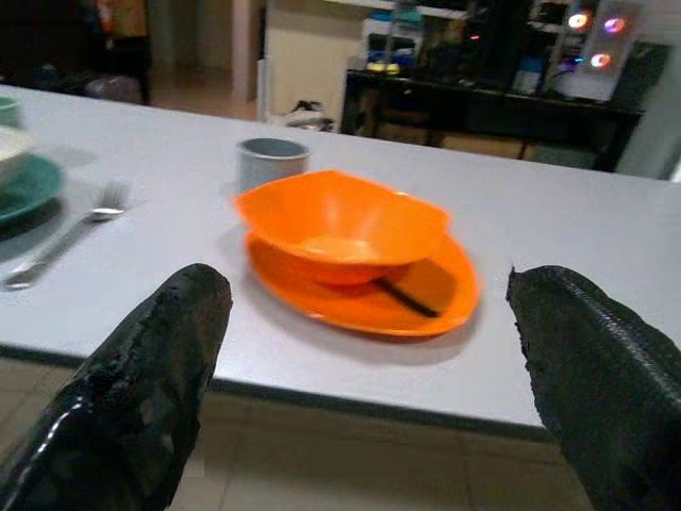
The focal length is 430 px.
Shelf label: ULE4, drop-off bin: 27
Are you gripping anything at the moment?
No, your fingers are open with nothing held between them.
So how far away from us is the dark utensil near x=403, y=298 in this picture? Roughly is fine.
368 mm
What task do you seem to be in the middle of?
Setting or clearing a table
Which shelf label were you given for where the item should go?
The shelf label is ULE4.
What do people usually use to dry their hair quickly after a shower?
A hair dryer
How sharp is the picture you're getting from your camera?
It's somewhat blurry, with soft edges on the things on the table.
